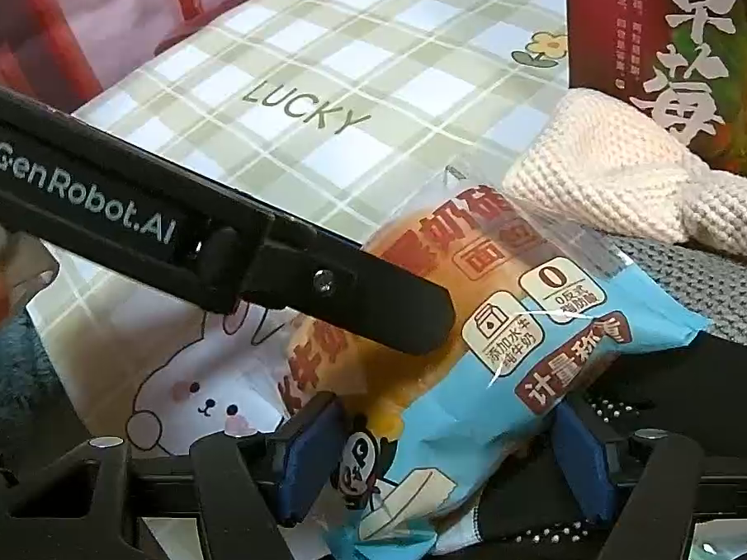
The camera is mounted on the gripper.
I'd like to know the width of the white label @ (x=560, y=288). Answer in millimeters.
around 15 mm
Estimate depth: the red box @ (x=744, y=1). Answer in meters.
around 0.18 m
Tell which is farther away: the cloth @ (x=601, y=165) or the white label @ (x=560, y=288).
the cloth
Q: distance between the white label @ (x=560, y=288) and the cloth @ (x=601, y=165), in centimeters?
around 9 cm
